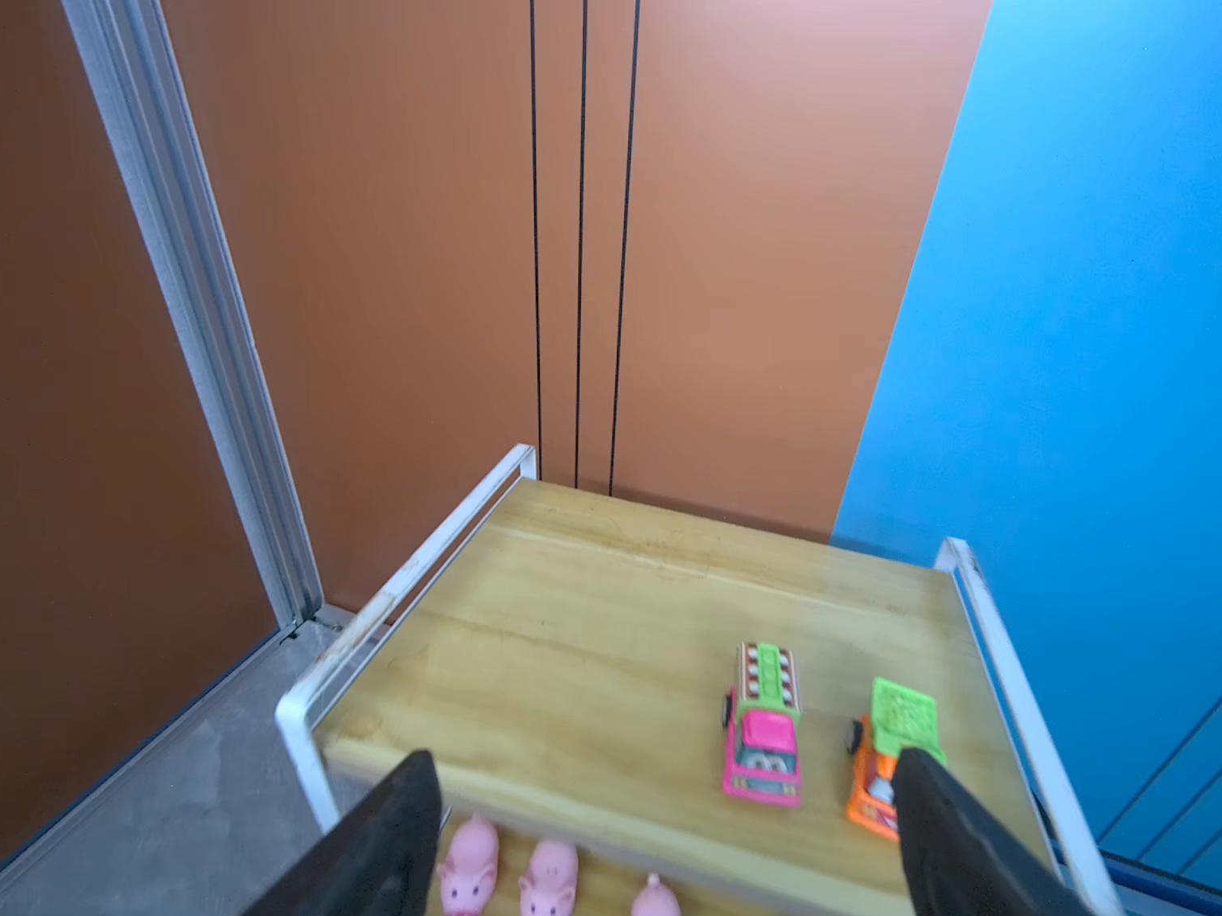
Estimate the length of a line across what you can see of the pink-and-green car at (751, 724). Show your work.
Actual span ≈ 2.9 cm
Edges: (723, 724), (796, 724)
Span in the image = 796 − 723 = 73 px
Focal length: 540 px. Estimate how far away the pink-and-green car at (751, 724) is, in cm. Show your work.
Distance from the camera = focal length × actual span ÷ span in the image = 540 × 2.9 ÷ 73 = 21.5 cm
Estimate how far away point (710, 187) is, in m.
0.370
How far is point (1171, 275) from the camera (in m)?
0.323
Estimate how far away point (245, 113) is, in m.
0.442
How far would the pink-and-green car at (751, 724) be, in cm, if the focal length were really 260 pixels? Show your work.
Distance from the camera = focal length × actual span ÷ span in the image = 260 × 2.9 ÷ 73 = 10.3 cm
